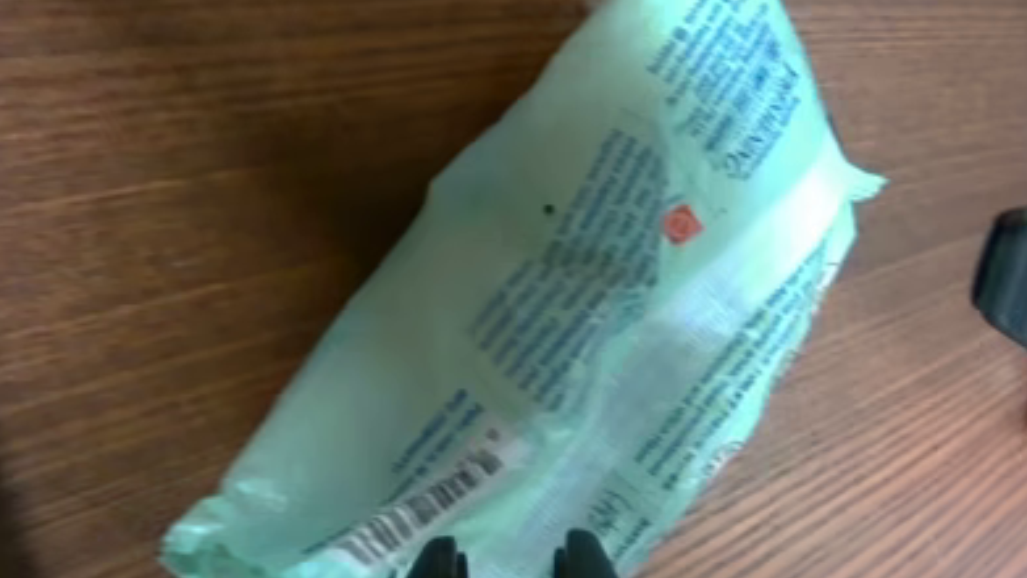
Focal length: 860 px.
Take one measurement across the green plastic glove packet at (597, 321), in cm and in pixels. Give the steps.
True size ~ 6.2 cm
Opposite edges: (434, 181), (741, 445)
Size in the image = sqrt((741 - 434)**2 + (445 - 181)**2) = 405 px
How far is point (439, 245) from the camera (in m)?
0.115
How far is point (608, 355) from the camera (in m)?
0.119
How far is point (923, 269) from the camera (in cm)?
23.2
